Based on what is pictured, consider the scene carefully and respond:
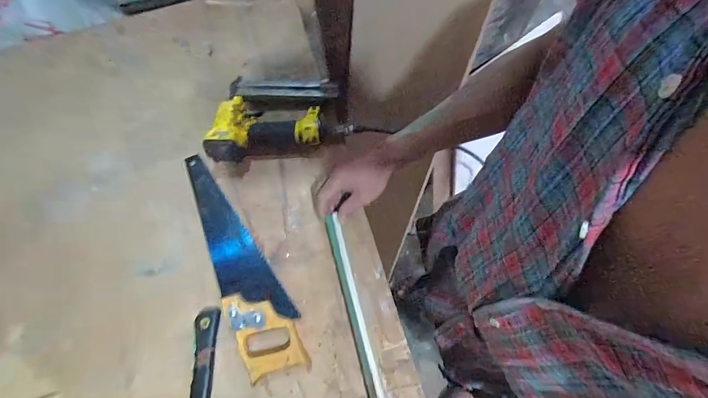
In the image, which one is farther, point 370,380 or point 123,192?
point 123,192

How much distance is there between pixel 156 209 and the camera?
24.76 inches

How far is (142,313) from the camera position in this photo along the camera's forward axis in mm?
582

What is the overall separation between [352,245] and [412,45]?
378 millimetres

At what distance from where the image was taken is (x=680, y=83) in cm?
14.8

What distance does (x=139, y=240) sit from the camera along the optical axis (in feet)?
2.00

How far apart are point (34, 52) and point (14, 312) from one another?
49.5cm

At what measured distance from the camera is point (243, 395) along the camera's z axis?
1.669 feet

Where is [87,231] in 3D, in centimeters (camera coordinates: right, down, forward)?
(-45.5, 5.5, 58.9)

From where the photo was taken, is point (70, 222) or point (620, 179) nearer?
point (620, 179)

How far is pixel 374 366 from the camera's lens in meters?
0.52

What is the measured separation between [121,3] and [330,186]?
1.76 metres

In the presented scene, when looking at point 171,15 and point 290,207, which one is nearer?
point 290,207

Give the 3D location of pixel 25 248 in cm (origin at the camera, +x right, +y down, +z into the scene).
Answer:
(-53.6, 8.1, 56.2)

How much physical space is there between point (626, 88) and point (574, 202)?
0.07 m

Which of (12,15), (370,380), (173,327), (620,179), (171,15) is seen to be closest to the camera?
(620,179)

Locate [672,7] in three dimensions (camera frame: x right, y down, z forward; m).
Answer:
(0.153, -0.092, 0.165)

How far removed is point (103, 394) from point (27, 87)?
23.09 inches

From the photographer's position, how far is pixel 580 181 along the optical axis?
0.22 meters

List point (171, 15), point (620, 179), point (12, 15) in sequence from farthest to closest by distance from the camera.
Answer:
1. point (12, 15)
2. point (171, 15)
3. point (620, 179)

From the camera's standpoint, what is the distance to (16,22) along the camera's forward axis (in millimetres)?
1208

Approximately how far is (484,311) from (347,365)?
0.28m

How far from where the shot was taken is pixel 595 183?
208mm
